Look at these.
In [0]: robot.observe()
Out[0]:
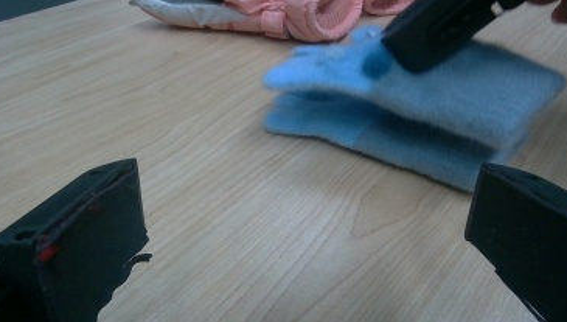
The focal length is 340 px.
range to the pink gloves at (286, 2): 0.261m
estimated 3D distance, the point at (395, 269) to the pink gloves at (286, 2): 0.213m
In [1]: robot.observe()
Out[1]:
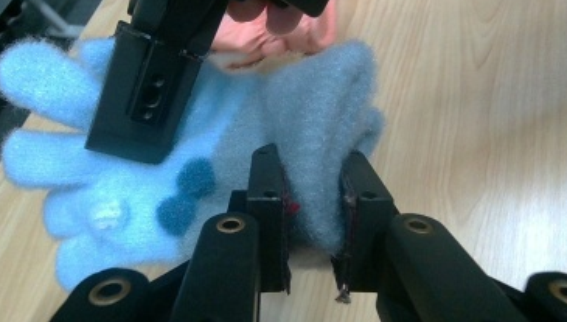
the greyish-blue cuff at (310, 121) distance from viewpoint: 0.091m
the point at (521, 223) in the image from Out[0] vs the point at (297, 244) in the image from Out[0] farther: the point at (297, 244) in the image from Out[0]
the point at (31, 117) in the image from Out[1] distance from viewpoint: 0.402m
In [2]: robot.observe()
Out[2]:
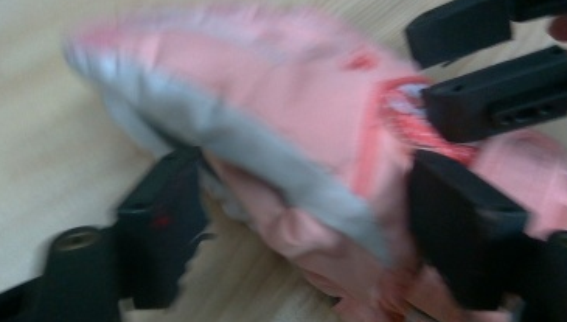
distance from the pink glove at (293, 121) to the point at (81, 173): 0.107m
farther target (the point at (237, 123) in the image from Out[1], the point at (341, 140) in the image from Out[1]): the point at (237, 123) in the image from Out[1]
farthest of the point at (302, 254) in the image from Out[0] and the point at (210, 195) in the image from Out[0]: the point at (210, 195) in the image from Out[0]
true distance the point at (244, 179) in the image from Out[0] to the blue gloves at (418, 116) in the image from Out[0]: 0.088m
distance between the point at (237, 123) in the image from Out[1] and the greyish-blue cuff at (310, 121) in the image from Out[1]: 0.034m
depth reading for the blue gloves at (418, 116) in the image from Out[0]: 0.152m
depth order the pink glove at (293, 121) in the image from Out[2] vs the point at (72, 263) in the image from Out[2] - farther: the pink glove at (293, 121) in the image from Out[2]
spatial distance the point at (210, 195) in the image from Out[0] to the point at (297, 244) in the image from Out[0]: 0.051m
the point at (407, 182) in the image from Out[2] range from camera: 0.092m
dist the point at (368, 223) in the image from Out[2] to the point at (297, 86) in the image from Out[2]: 0.051m
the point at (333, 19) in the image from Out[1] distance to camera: 0.311m
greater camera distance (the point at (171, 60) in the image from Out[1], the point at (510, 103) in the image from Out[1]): the point at (510, 103) in the image from Out[1]
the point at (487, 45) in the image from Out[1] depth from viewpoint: 0.270m
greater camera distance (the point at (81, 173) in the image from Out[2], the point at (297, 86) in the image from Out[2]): the point at (81, 173) in the image from Out[2]
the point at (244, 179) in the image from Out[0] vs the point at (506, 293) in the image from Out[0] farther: the point at (244, 179) in the image from Out[0]
